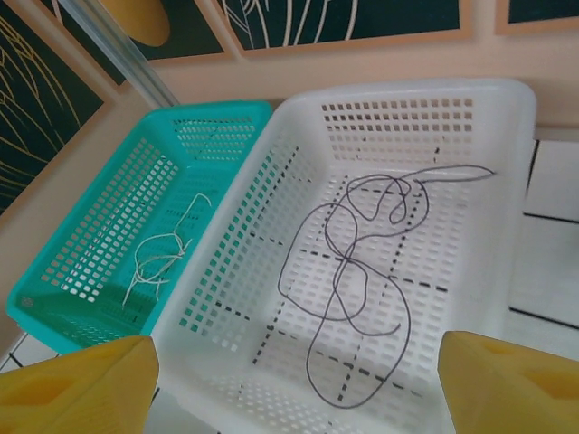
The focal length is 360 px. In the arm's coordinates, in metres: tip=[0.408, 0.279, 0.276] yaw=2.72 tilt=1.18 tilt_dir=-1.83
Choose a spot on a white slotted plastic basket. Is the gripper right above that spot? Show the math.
White slotted plastic basket: at (507, 99)
Where the gripper would land: below the image
Offset right in the image ≈ 0.144 m
Offset up in the image ≈ 0.245 m
Image right, in the arm's axes = (cos(yaw), sin(yaw)) = (cos(2.72), sin(2.72)) = (-0.912, 0.409)
Image up, in the arm's axes = (-sin(yaw), cos(yaw)) = (-0.409, -0.912)
Move = offset right × image right + offset up × image up = 0.144 × (-0.912, 0.409) + 0.245 × (-0.409, -0.912) = (-0.232, -0.165) m
Goal = tip + move = (0.408, 0.279) + (-0.232, -0.165) = (0.176, 0.114) m
Length of the move = √((-0.232)² + (-0.165)²) = 0.285 m
Lined up (within 0.02 m)? 0.285 ≥ 0.02, so no
